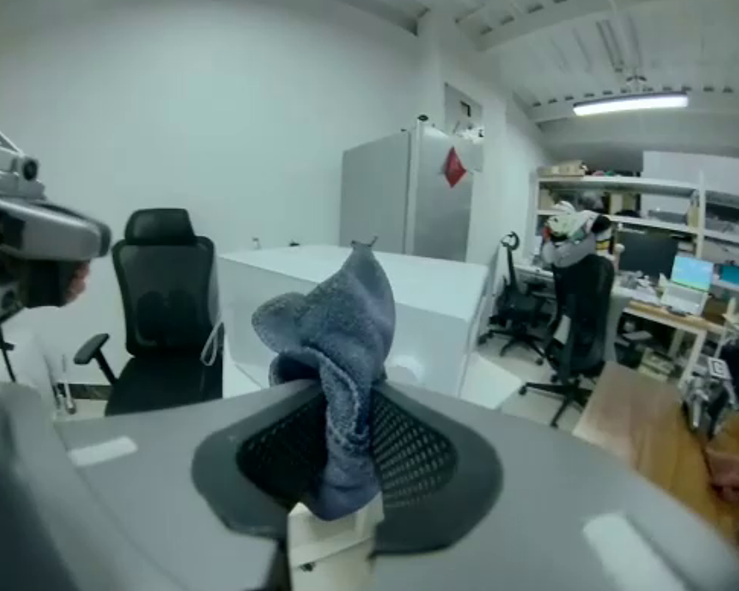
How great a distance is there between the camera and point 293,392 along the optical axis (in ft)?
0.290

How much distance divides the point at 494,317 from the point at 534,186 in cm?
174.9

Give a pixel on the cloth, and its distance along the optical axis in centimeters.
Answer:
(334, 352), 9.6 centimeters

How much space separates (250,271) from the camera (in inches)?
13.17

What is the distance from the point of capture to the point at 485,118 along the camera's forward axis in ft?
4.818

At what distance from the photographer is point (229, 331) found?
43.5cm

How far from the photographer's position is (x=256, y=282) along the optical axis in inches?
13.03

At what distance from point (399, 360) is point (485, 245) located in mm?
1952

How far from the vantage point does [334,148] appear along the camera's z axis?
3.944ft

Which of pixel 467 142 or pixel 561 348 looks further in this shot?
pixel 467 142

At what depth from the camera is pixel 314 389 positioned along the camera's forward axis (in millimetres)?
94

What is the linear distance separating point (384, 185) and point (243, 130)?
829mm

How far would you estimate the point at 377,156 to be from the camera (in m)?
0.957

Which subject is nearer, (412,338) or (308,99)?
(412,338)

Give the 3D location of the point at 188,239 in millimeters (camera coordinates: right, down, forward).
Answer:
(-887, -253, 916)

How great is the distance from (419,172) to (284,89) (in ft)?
3.167

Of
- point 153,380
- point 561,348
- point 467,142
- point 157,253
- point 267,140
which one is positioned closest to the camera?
point 153,380

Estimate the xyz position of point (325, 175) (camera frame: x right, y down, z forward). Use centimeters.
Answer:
(-25.9, -70.7, 123.2)
